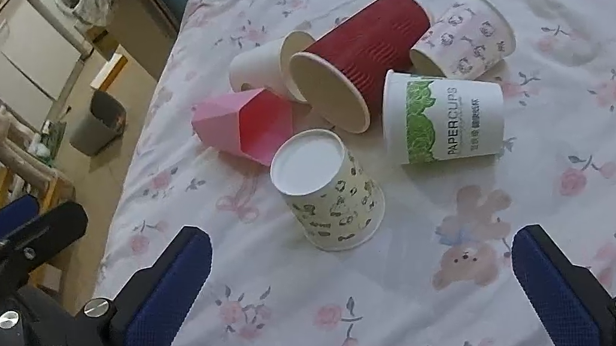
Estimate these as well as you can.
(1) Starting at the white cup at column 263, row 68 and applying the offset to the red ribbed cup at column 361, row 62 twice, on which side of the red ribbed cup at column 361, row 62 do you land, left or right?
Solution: Right.
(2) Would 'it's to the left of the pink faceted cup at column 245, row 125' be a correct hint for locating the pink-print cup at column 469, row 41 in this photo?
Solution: No.
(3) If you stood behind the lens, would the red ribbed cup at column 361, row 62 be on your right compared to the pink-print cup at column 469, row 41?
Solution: No.
